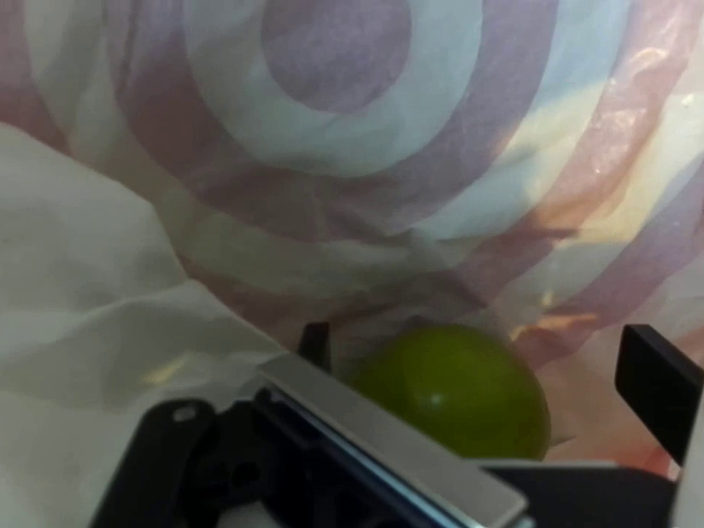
- Checking: how far is pixel (486, 447) from my camera right now? Reply in plain English.
- It's about 0.159m away.
- Okay, pixel (142, 480) versus pixel (405, 221): which one's closer to the camera? Reply in plain English.
- The nearer one is pixel (142, 480).
- So how far away from us is pixel (115, 76) in this picture? Reply in plain English.
- Depth: 0.159m.
- Is the gap between the camera and pixel (221, 478) smaller than 0.076m?
- no
- Which is the far one, pixel (631, 355) or pixel (691, 305)? Reply in plain English.
- It's pixel (691, 305).
